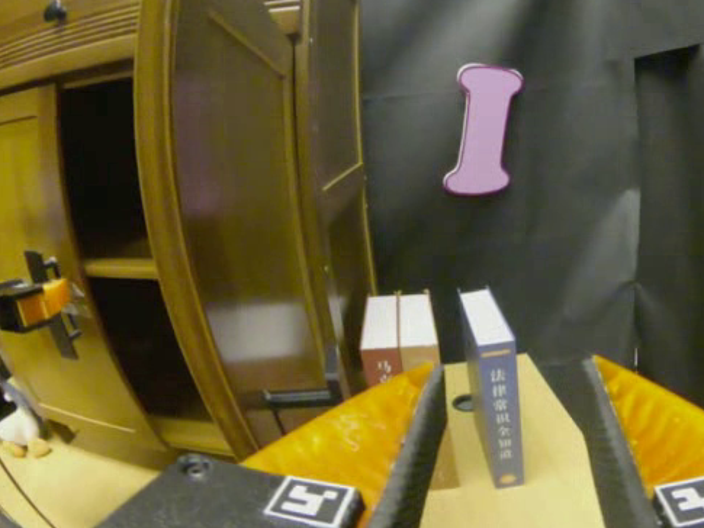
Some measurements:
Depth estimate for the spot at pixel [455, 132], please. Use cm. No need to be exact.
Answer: Estimated at 104 centimeters.
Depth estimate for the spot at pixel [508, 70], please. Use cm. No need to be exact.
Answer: Estimated at 97 centimeters.
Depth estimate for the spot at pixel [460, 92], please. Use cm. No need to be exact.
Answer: Estimated at 99 centimeters.
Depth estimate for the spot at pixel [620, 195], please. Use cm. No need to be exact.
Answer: Estimated at 107 centimeters.
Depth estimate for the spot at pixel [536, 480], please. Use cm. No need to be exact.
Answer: Estimated at 58 centimeters.
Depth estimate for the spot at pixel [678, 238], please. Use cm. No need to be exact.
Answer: Estimated at 83 centimeters.
